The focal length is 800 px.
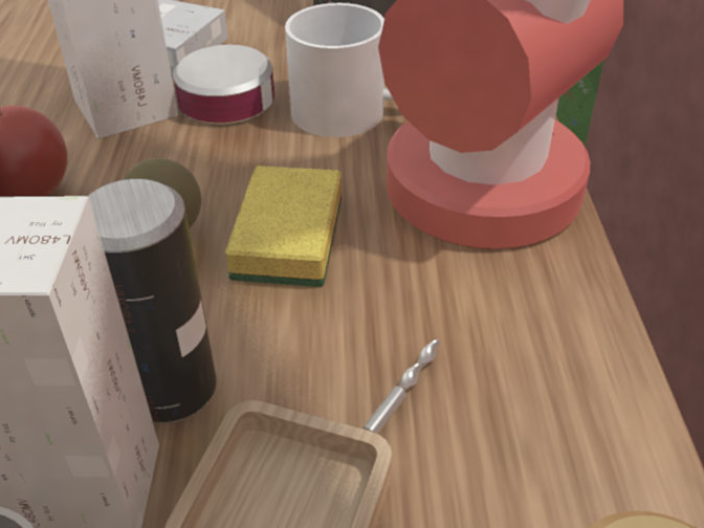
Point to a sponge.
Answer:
(285,226)

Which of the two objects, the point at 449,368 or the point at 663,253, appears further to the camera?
the point at 663,253

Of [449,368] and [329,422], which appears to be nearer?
[329,422]

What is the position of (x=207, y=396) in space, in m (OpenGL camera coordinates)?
(-0.081, -0.074, -0.446)

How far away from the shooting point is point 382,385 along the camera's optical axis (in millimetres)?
463

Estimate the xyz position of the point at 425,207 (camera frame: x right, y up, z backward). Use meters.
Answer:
(0.050, 0.038, -0.545)

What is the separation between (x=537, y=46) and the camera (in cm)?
45.3

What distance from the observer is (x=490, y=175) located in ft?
1.78

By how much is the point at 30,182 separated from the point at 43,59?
26.0cm

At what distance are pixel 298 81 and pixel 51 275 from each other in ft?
1.28

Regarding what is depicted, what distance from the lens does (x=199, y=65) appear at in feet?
2.22

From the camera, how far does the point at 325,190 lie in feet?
1.83

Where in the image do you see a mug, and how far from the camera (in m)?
[335, 73], 0.617 m

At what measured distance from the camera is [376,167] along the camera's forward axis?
0.62m

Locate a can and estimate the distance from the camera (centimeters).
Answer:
[224, 85], 65.2 centimeters

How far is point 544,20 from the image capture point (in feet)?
1.51

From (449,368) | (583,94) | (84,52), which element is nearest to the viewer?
(449,368)

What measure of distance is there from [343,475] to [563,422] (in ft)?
0.41

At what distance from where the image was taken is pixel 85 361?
0.31m

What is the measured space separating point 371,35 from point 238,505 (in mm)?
412
